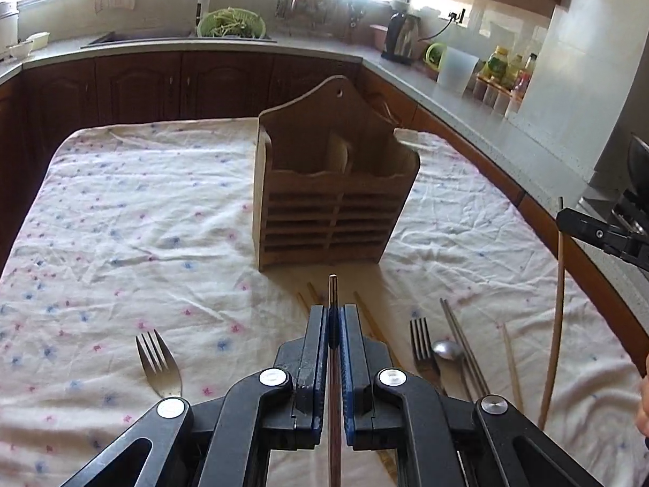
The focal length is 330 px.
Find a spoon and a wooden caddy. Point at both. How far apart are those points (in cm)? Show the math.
Spoon: at (447, 351), depth ≈ 29.7 cm
Wooden caddy: at (334, 195), depth ≈ 29.9 cm
Difference in the image plane ≈ 18.9 cm
Depth difference = 29.9 - 29.7 = 0.2 cm
Distance = √(difference in the image plane² + depth difference²) = √(18.9² + 0.2²) = 18.9 cm
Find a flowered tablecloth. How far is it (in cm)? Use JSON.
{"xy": [141, 211], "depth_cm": 35.9}
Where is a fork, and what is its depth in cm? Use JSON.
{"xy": [421, 345], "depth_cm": 29.4}
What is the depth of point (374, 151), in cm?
34.6
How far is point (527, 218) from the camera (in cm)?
60.3
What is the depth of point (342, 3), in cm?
136.7
